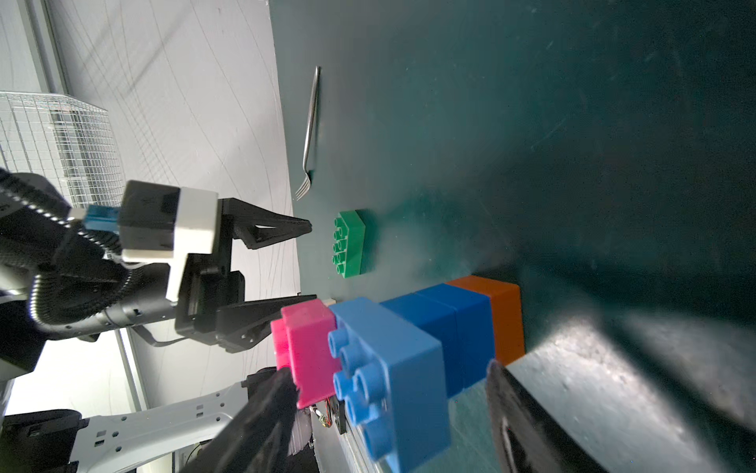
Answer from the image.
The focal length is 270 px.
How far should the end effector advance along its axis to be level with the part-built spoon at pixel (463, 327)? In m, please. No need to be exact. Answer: About 0.02 m.
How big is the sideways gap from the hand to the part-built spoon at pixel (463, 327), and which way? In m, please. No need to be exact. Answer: Right by 0.03 m.
